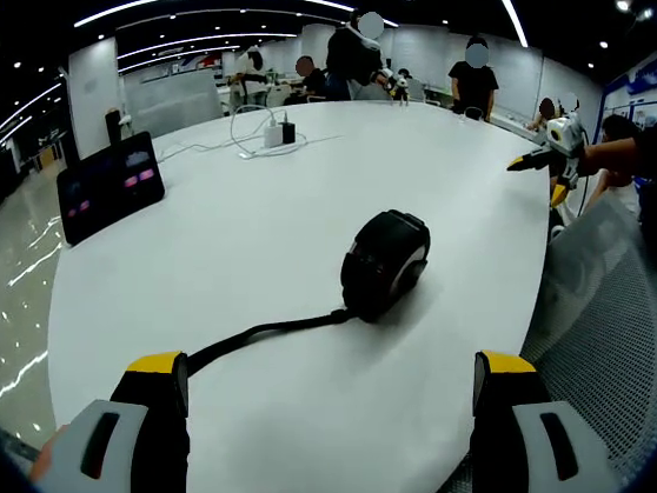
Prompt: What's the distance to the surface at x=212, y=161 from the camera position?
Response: Around 51.6cm.

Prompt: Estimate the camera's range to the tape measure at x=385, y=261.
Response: It's about 17.7cm away.

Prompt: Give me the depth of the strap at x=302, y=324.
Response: Roughly 20.9cm.

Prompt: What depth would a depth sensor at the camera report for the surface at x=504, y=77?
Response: Roughly 318.5cm from the viewpoint.

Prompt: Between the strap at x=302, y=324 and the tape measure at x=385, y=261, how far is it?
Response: I'd say 9.2cm.

